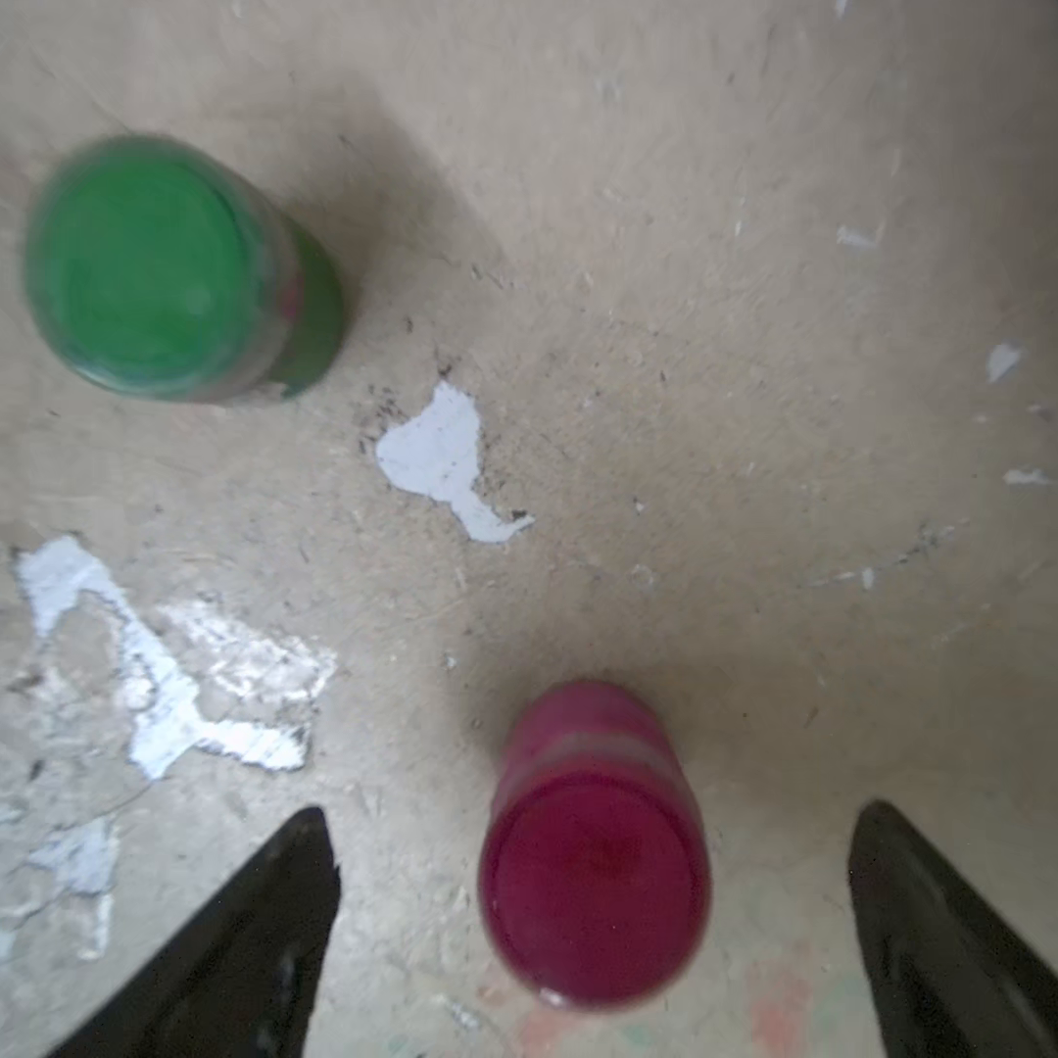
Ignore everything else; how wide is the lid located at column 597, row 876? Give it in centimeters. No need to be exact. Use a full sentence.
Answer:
The span of the lid located at column 597, row 876 from edge to edge is 3 centimeters.
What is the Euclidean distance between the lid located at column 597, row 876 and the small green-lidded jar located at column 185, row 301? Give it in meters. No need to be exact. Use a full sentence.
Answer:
The lid located at column 597, row 876 and the small green-lidded jar located at column 185, row 301 are 0.10 meters apart.
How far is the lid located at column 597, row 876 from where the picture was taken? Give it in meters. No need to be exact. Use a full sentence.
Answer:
The distance between the lens and the lid located at column 597, row 876 is 0.10 meters.
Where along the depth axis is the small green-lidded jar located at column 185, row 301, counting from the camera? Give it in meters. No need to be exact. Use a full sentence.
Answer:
The depth of the small green-lidded jar located at column 185, row 301 is 0.09 meters.
